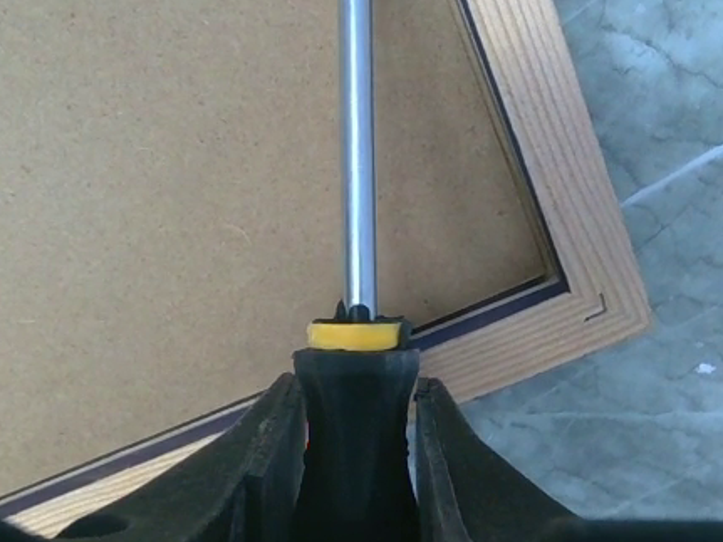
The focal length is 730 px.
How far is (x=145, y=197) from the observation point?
0.153 meters

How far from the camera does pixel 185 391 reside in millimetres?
166

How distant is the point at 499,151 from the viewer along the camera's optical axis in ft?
0.497

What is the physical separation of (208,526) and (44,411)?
11.2cm

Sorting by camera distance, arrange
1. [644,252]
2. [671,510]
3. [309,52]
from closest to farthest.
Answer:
1. [309,52]
2. [644,252]
3. [671,510]

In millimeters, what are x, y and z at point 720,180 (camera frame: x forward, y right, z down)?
(163, 82, -21)

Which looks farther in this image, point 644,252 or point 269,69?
point 644,252

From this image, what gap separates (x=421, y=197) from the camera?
0.154 metres

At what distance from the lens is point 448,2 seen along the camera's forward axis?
0.470ft

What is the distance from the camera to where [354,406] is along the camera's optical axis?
0.118 meters

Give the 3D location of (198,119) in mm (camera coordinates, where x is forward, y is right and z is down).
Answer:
(149, -33, -30)

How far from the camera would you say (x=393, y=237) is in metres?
0.157

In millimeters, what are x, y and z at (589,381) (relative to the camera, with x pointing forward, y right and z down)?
(177, 57, 28)

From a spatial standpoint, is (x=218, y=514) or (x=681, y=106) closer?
(x=218, y=514)

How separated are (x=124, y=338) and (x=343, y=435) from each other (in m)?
0.068

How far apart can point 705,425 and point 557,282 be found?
6.3 centimetres

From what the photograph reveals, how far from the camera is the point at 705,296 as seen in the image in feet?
0.560

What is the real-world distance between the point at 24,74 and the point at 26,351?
0.060 m

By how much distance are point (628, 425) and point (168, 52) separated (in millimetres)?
138

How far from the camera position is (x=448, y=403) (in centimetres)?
12.6

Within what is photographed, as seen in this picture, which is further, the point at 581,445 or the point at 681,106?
the point at 581,445

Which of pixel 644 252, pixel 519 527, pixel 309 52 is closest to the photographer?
pixel 519 527

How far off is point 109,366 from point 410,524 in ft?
0.270
